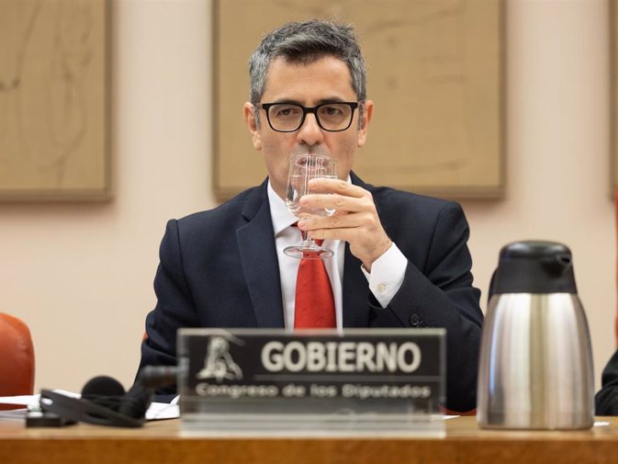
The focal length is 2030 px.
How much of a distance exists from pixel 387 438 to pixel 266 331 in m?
0.21

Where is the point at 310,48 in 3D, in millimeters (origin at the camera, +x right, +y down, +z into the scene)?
(4, -442, 4879)

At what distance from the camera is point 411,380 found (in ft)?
7.54

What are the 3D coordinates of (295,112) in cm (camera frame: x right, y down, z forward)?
(-3, -28, 480)

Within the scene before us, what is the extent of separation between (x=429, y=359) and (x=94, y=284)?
513 cm

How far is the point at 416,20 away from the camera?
7.04 metres

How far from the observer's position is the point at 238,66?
7.11 m

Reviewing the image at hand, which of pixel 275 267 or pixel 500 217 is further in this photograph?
pixel 500 217

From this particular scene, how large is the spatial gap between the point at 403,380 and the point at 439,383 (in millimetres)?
41

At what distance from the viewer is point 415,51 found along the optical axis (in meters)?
7.04

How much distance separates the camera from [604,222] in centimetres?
700

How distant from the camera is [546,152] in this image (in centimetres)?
704

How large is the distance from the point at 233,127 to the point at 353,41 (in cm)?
209

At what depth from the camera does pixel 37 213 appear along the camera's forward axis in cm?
734

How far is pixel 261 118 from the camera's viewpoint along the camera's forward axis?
4.90 m

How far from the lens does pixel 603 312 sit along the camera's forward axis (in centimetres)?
702

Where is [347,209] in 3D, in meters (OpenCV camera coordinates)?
(0.08, -0.04, 4.02)

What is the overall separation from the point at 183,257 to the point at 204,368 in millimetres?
2772

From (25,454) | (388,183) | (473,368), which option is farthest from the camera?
(388,183)

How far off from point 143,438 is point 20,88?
5.16m

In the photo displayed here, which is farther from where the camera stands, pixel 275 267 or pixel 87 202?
pixel 87 202

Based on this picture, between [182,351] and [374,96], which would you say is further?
[374,96]

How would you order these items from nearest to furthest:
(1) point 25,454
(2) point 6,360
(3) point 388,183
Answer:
(1) point 25,454
(2) point 6,360
(3) point 388,183
